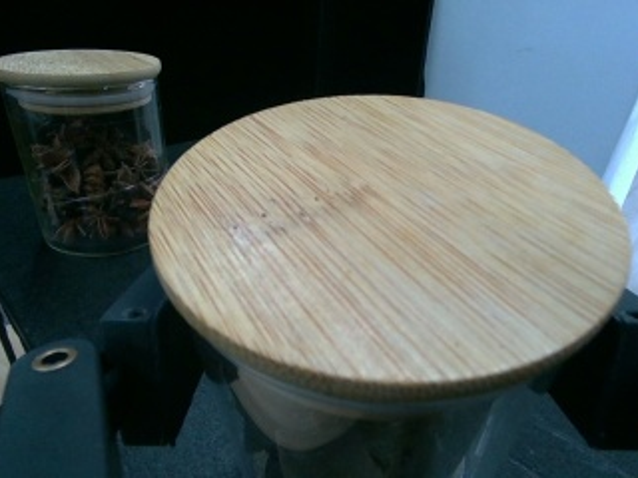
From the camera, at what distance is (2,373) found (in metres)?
0.415

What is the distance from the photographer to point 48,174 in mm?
197

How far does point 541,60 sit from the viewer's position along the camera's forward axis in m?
1.426

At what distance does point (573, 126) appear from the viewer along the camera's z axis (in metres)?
1.440

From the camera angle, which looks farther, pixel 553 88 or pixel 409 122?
pixel 553 88

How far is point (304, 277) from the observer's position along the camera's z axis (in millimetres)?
62

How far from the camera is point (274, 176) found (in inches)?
3.22

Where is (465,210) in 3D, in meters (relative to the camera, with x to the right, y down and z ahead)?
(0.025, -0.005, 0.074)

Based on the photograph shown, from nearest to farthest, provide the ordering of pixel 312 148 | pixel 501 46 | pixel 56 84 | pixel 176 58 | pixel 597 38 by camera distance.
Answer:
pixel 312 148
pixel 56 84
pixel 176 58
pixel 597 38
pixel 501 46

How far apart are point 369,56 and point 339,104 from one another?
1.510m

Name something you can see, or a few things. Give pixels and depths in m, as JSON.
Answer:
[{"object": "bamboo lid", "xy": [389, 239], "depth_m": 0.068}]

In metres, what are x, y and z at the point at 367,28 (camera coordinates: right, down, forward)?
(0.164, -0.701, 1.437)

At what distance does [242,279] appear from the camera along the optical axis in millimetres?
62

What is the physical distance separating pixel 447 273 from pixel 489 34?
170.1 cm

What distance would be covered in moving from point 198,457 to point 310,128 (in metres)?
0.097

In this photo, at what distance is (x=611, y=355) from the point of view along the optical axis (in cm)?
7.1

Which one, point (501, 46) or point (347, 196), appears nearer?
point (347, 196)

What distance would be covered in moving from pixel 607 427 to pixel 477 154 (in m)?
0.055
